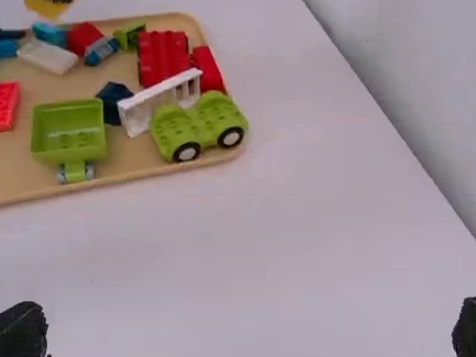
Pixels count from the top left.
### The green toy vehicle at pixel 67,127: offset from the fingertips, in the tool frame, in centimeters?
left 18.3 cm, down 7.8 cm and forward 32.7 cm

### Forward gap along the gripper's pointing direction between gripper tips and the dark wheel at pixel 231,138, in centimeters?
34.0 cm

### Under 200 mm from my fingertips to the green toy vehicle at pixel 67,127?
no

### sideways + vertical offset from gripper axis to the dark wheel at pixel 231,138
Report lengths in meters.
left 0.022 m and down 0.095 m

